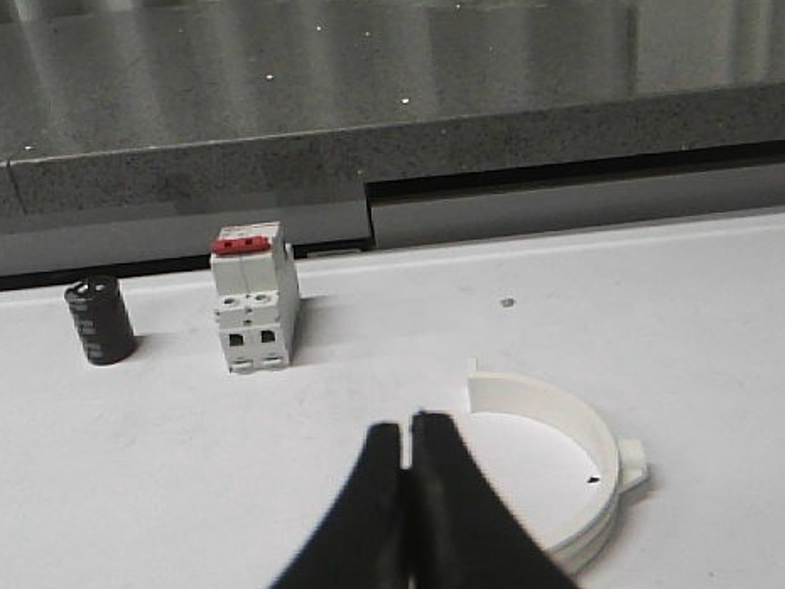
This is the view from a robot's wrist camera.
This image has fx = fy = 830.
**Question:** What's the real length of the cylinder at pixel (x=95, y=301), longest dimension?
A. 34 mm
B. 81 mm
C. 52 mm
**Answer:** C.

